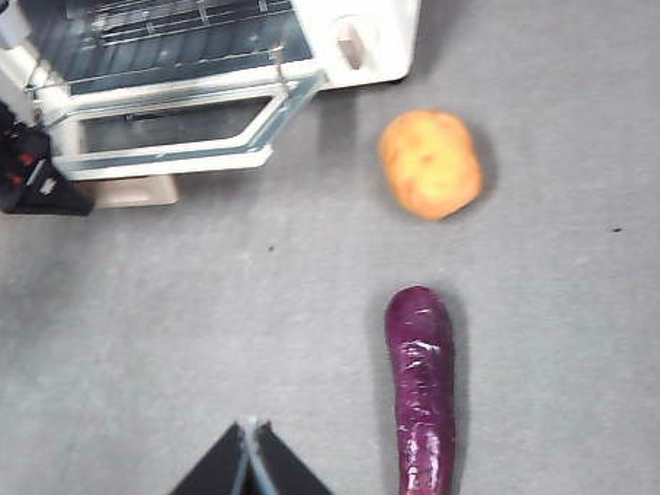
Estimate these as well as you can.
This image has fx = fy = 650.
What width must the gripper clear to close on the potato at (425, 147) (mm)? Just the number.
60
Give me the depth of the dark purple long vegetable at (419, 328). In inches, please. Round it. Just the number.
16
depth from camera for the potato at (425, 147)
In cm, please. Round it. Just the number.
45
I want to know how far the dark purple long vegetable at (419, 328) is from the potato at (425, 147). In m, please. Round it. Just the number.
0.13
